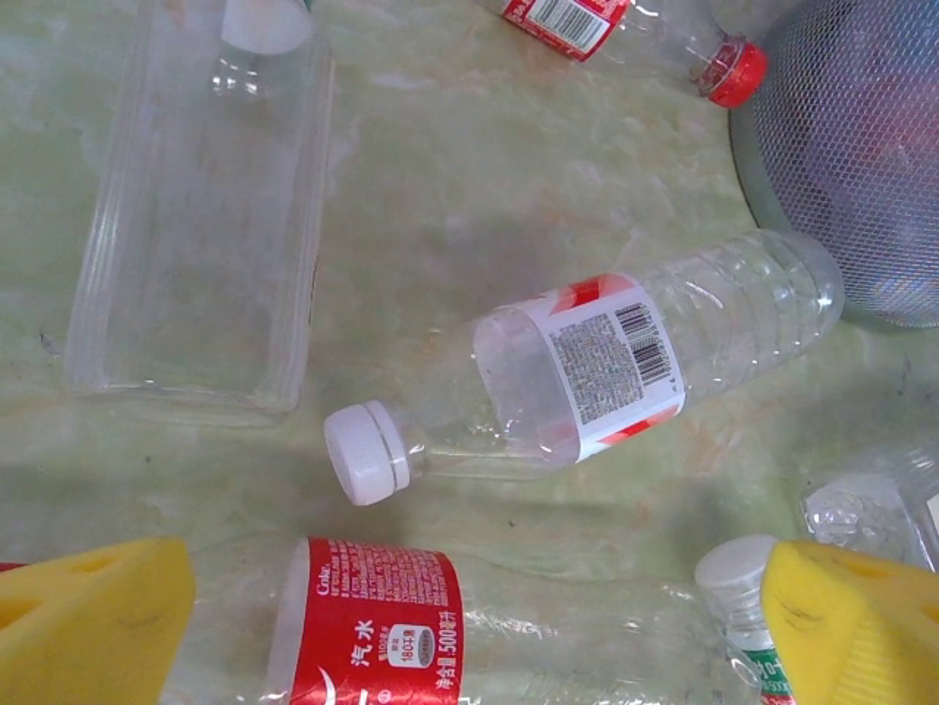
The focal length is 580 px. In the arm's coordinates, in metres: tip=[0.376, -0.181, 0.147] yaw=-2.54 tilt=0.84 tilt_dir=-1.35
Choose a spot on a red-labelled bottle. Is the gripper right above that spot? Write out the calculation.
Red-labelled bottle: at (368, 624)
Going straight down, the gripper lands at: (340, 514)
Gap right in the picture ~ 0.000 m
Gap up in the picture ~ -0.028 m
Picture right, in the arm's axes = (cos(yaw), sin(yaw)) = (cos(-2.54), sin(-2.54)) = (-0.824, -0.566)
Picture up, in the arm's axes = (-sin(yaw), cos(yaw)) = (0.566, -0.824)
Move = gap right * picture right + gap up * picture up = 0.000 * (-0.824, -0.566) + (-0.028) * (0.566, -0.824) = (-0.016, 0.023) m
Goal = tip + move = (0.376, -0.181) + (-0.016, 0.023) = (0.360, -0.158) m
Length of the move = sqrt((-0.016)**2 + 0.023**2) = 0.028 m
Lined up (within 0.02 m)? 0.028 >= 0.02, so no
